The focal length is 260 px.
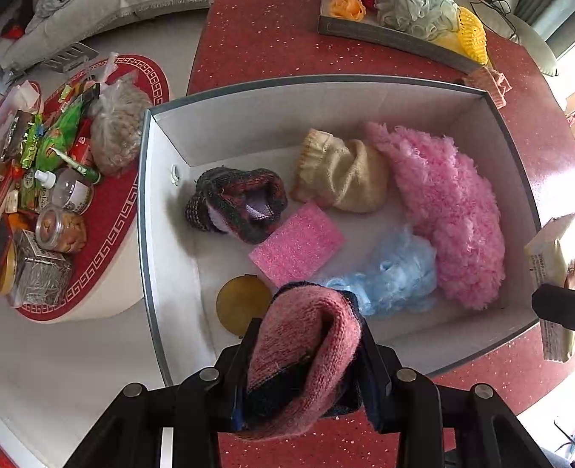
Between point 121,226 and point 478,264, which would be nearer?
point 478,264

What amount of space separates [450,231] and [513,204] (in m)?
0.07

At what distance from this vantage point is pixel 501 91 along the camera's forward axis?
0.723 feet

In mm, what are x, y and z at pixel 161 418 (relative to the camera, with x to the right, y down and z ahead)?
(-41, 55, 60)

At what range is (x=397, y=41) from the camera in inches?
10.92

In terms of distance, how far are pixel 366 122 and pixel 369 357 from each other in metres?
0.20

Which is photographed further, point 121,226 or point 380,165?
point 121,226

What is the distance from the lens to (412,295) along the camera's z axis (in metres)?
0.18

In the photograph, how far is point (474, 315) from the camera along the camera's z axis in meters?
0.20

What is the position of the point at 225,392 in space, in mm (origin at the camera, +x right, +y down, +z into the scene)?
(-20, 48, 68)

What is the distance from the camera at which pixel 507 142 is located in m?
0.16

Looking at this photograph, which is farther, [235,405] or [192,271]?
[192,271]

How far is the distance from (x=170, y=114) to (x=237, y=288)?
5.69 inches

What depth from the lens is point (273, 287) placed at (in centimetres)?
20.7

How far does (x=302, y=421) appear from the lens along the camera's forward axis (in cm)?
7.0

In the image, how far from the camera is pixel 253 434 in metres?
0.07

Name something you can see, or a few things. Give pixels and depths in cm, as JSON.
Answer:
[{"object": "red patterned mat", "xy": [106, 238], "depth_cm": 43.1}, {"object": "rolled knit sock", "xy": [301, 358], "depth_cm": 7.8}]

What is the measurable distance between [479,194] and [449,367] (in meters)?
0.14
